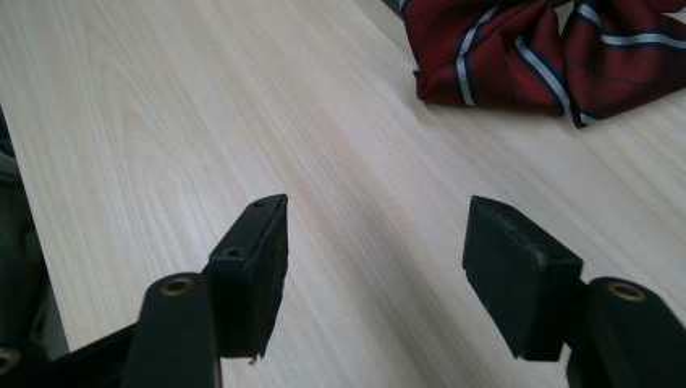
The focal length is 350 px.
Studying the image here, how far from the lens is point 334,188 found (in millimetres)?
168

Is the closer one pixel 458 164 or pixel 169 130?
pixel 458 164

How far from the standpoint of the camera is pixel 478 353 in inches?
5.41

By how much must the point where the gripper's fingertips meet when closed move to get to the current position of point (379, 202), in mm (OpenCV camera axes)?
(8, -5, 50)

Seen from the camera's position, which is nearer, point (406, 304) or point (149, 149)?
point (406, 304)

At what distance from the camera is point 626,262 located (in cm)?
14.0

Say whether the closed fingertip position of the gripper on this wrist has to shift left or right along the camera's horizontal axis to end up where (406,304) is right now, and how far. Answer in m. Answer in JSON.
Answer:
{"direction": "right", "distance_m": 0.018}

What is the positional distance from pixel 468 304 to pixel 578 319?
0.260 ft

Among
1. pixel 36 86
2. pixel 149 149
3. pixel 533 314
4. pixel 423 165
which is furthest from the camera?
pixel 36 86

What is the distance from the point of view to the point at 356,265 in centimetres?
15.5

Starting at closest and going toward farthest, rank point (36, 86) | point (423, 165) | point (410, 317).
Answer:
point (410, 317) → point (423, 165) → point (36, 86)

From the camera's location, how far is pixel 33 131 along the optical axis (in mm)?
208

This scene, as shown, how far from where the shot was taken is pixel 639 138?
0.156 m

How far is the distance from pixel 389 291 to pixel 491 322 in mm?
42

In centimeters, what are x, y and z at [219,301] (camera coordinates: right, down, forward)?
(-2.5, 2.2, 7.1)

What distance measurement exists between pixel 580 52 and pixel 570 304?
12.9cm

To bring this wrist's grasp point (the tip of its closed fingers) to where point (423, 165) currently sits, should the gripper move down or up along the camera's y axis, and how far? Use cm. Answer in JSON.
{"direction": "up", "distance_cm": 2.2}

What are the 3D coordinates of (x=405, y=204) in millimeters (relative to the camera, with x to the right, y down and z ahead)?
(29, 4, 161)

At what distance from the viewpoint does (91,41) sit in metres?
0.225

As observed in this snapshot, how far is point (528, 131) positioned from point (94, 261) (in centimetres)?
22.0

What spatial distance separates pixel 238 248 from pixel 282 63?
0.492 feet

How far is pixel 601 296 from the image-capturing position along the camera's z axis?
64 mm

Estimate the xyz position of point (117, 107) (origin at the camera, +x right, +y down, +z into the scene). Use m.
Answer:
(-0.131, -0.051, 0.204)

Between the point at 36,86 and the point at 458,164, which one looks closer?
the point at 458,164

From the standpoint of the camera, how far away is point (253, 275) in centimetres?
7.1

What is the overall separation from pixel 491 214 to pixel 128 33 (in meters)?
0.244

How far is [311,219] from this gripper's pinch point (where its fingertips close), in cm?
5.8
